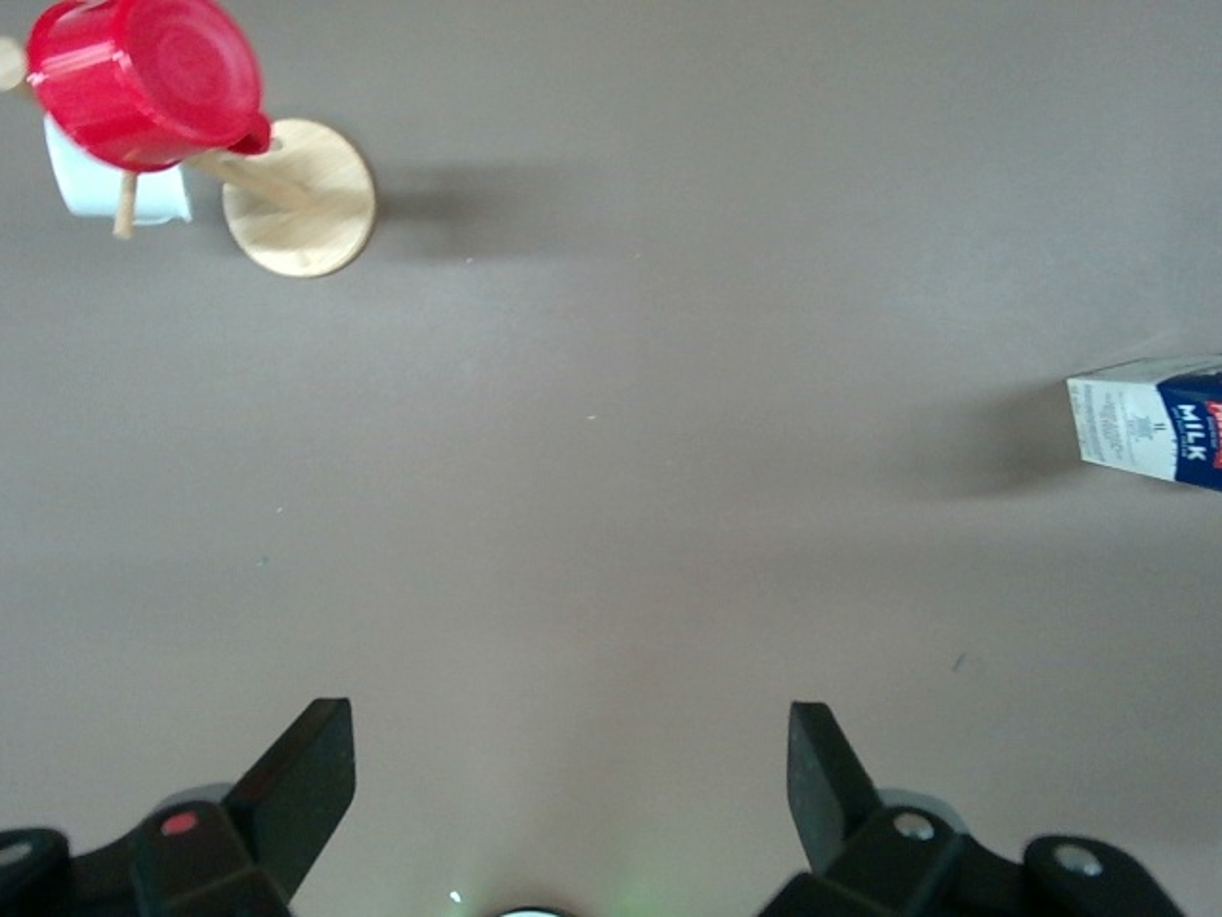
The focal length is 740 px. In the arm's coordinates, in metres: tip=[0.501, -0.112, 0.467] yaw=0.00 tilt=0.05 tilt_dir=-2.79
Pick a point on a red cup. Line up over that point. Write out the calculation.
Red cup: pixel (149, 85)
Going straight down, the gripper lands at: (630, 482)
Gap right in the image ≈ -0.202 m
Gap up in the image ≈ 0.218 m
Image right, in the arm's axes = (cos(yaw), sin(yaw)) = (cos(0.00), sin(0.00)) = (1.000, 0.000)
Image up, in the arm's axes = (-sin(yaw), cos(yaw)) = (0.000, 1.000)
Move = gap right × image right + gap up × image up = -0.202 × (1.000, 0.000) + 0.218 × (0.000, 1.000) = (-0.202, 0.218) m
Goal = tip + move = (0.501, -0.112) + (-0.202, 0.218) = (0.299, 0.106) m
Length of the move = √((-0.202)² + 0.218²) = 0.297 m
Lined up before moving (within 0.02 m)? 0.297 ≥ 0.02, so no
